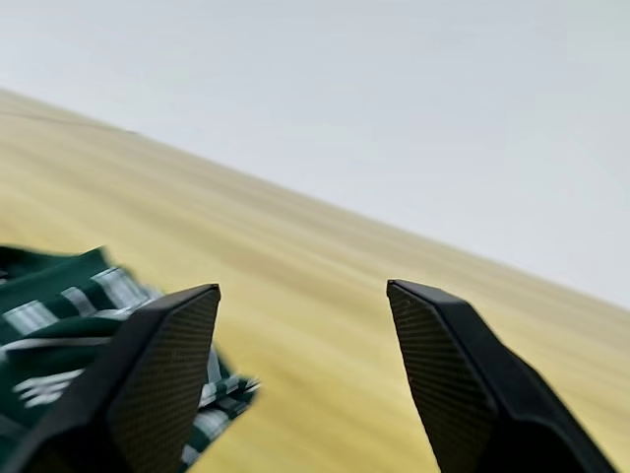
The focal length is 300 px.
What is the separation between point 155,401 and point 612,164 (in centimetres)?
69.7

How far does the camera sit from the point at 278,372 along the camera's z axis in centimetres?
21.4

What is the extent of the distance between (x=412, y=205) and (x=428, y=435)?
59.0 cm

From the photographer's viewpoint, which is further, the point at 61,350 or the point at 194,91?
the point at 194,91

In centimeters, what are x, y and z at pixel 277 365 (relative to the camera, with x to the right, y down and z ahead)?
(-2.8, 8.2, 22.1)

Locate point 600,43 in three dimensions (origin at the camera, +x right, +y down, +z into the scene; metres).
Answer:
(0.440, -0.323, 0.443)

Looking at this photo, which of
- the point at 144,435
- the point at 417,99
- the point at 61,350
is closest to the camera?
the point at 144,435

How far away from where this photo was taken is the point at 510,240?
578 mm

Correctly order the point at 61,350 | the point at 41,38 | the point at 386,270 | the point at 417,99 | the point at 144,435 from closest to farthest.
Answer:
the point at 144,435 < the point at 61,350 < the point at 386,270 < the point at 417,99 < the point at 41,38

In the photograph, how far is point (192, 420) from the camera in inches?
3.28

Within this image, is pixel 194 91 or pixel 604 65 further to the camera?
pixel 194 91

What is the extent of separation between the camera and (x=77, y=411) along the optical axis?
0.049 metres

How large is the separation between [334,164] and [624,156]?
0.494 meters

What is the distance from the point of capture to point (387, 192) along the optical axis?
0.630 m

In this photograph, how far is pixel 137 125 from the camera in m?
0.748

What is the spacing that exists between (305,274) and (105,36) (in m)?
0.790

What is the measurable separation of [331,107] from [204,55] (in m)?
0.305

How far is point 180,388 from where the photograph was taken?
75mm

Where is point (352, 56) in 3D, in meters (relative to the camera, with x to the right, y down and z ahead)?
(0.072, -0.372, 0.564)

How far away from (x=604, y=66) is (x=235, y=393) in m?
0.680

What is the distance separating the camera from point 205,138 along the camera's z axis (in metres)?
0.713

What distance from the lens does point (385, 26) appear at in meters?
0.531

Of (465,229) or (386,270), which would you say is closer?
(386,270)
